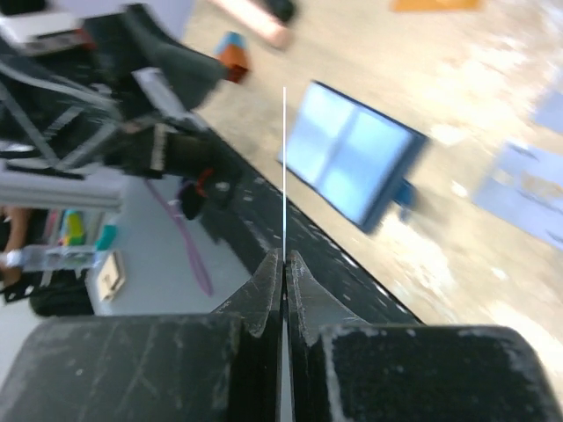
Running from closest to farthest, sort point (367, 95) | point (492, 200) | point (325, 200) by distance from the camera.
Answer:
point (492, 200), point (367, 95), point (325, 200)

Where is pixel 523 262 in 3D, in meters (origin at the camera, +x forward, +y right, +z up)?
(0.241, 0.166, -0.033)

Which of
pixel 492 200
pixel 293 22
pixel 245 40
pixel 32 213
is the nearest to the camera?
pixel 492 200

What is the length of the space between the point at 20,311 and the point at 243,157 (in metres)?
2.807

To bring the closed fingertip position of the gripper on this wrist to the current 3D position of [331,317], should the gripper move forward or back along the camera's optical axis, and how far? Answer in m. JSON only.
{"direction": "back", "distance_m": 0.071}

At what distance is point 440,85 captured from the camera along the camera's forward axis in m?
0.289

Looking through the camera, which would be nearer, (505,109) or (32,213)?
(505,109)

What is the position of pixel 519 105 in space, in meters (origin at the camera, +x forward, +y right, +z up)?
(0.248, 0.167, 0.080)

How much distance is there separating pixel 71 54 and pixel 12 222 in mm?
1528

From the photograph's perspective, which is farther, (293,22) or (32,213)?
(32,213)

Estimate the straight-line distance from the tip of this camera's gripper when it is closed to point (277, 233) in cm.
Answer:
26.7

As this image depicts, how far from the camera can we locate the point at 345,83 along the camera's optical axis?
1.181 feet

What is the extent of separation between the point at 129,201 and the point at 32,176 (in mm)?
177

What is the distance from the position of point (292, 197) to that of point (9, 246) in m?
1.584

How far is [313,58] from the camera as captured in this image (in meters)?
0.393

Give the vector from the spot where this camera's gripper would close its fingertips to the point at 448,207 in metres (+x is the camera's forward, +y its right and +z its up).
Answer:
(0.131, 0.131, 0.025)

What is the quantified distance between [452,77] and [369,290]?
0.649 feet

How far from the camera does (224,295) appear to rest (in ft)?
1.572

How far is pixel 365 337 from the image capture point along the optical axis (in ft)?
0.107

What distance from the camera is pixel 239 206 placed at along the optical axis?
1.544 ft

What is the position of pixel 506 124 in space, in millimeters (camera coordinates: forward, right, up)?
(253, 161, 68)

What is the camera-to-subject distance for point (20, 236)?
1.438 m

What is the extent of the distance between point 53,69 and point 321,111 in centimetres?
24.1

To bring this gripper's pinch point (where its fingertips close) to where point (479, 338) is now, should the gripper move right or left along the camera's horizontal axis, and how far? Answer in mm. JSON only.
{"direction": "right", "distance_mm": 20}

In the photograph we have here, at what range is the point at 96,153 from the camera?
234 mm

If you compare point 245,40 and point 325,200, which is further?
point 245,40

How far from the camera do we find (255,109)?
1.520 feet
